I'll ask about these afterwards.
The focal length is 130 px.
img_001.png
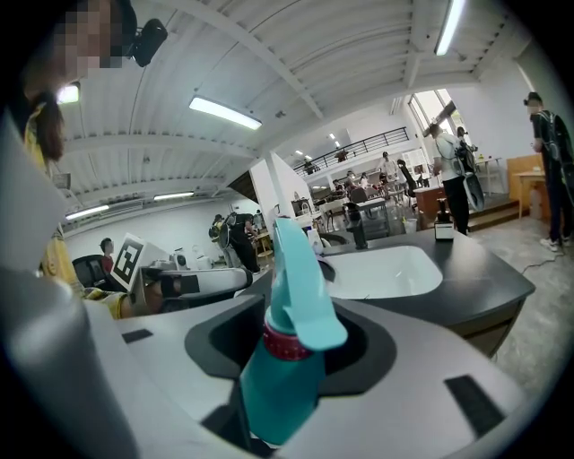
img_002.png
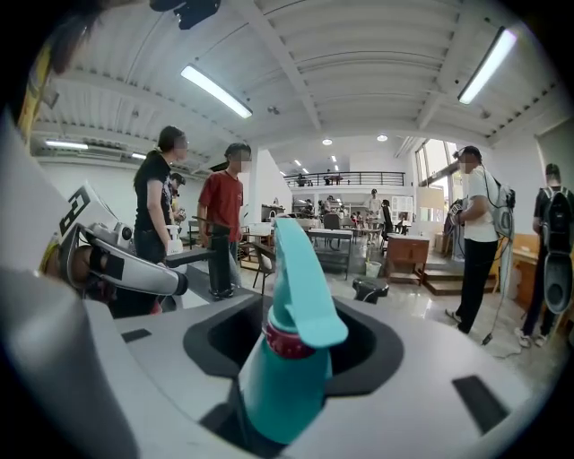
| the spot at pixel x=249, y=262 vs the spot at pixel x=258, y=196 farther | the spot at pixel x=258, y=196 |
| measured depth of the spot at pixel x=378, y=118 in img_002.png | 5.8 ft |
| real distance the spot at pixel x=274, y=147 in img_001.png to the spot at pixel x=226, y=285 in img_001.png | 11.3 ft |
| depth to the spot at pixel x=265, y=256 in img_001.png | 9.8 ft |
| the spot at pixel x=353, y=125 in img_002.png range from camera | 6.5 ft |
